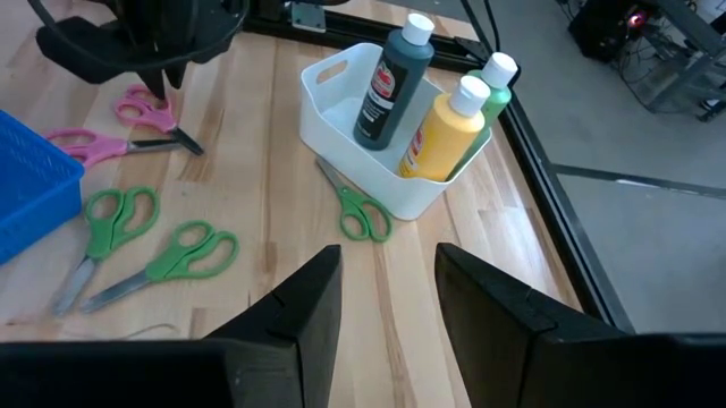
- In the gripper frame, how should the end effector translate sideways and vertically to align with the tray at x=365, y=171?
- Left by 0.4 cm / down by 5.0 cm.
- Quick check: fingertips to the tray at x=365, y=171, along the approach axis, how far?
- 28.6 cm.
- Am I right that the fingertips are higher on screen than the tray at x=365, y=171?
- No.
